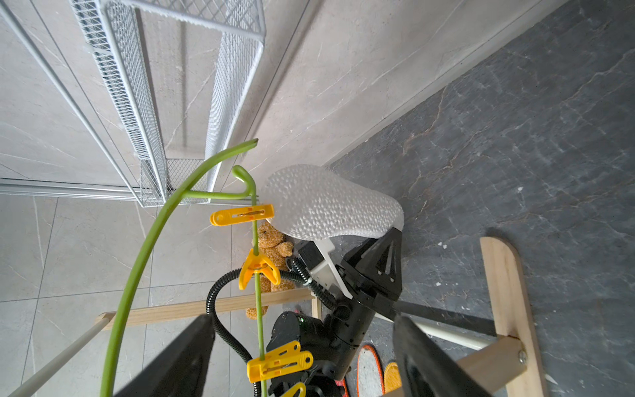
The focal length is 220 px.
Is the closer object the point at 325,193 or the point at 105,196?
the point at 325,193

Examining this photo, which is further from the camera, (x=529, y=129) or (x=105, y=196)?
(x=105, y=196)

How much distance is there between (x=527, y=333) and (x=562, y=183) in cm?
14.4

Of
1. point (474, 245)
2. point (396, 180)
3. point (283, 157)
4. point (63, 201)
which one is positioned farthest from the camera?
point (63, 201)

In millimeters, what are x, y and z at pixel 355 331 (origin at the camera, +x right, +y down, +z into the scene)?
(64, 160, 288)

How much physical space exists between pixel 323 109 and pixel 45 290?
2.861 ft

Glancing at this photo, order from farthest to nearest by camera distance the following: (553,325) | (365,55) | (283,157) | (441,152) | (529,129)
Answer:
1. (283,157)
2. (441,152)
3. (365,55)
4. (529,129)
5. (553,325)

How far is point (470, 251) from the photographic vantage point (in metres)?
0.28

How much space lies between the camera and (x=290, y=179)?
23.7 centimetres

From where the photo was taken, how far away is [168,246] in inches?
29.91

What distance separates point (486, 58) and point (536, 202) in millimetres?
174

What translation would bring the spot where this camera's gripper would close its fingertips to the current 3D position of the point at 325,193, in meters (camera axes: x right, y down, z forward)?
(0.022, -0.057, 0.156)

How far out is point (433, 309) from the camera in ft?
1.06

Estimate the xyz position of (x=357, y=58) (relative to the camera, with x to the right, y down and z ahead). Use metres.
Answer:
(0.071, -0.180, 0.305)

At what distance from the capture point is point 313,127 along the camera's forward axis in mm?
451

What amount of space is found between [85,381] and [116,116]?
0.70 m

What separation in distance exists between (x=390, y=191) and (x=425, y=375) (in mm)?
357

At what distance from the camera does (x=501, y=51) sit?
0.868 feet

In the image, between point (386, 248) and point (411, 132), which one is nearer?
point (386, 248)

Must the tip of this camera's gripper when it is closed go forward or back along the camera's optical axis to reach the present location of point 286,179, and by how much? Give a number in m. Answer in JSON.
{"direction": "forward", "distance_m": 0.140}

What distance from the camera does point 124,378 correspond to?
0.64 m

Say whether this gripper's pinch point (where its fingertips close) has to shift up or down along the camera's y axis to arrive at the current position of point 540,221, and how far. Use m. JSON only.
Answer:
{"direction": "up", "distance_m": 0.029}

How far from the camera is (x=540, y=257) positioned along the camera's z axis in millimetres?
228

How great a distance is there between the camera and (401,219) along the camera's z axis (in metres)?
0.33

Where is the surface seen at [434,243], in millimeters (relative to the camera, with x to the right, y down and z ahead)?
(189, 62, 326)

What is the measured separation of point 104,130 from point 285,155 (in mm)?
364

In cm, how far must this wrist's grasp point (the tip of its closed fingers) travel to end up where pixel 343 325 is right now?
22.7
